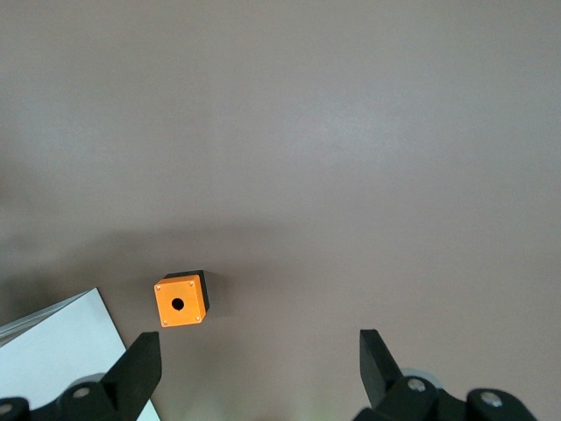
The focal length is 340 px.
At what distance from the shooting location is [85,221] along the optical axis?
631mm

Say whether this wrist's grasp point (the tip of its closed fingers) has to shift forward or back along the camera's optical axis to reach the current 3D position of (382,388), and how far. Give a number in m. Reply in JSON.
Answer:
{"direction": "back", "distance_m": 0.048}

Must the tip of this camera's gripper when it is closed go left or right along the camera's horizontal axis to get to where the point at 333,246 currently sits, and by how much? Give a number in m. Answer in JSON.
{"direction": "right", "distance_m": 0.105}

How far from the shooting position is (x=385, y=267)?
0.63 meters

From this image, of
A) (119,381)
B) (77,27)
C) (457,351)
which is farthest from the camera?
(457,351)

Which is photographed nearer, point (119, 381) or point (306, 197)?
point (119, 381)

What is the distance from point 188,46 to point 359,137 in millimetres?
339

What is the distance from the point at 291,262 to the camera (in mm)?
631

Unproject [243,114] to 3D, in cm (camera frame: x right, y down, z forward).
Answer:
(-6.9, -17.2, 60.0)

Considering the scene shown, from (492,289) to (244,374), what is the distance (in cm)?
49.7

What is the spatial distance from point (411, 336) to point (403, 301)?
72mm

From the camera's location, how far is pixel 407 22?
0.57m

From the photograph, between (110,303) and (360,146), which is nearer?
(360,146)

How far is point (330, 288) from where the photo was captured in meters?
0.64

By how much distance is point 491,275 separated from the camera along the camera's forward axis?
24.56 inches

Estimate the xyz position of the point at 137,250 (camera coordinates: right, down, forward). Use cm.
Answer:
(-27.3, 7.2, 63.5)

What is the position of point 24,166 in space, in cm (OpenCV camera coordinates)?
(-47.6, -8.4, 62.0)

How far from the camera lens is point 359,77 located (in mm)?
586

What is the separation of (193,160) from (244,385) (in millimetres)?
447

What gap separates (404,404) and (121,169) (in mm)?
630

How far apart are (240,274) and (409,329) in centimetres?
33.8

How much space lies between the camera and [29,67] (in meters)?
0.60

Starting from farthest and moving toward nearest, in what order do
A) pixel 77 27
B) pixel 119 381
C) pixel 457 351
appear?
pixel 457 351, pixel 77 27, pixel 119 381

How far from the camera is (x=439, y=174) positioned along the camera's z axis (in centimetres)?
60.3

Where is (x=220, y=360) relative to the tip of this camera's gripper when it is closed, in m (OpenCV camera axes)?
(-0.110, 0.229, 0.495)

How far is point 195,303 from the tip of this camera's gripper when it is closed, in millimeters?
449
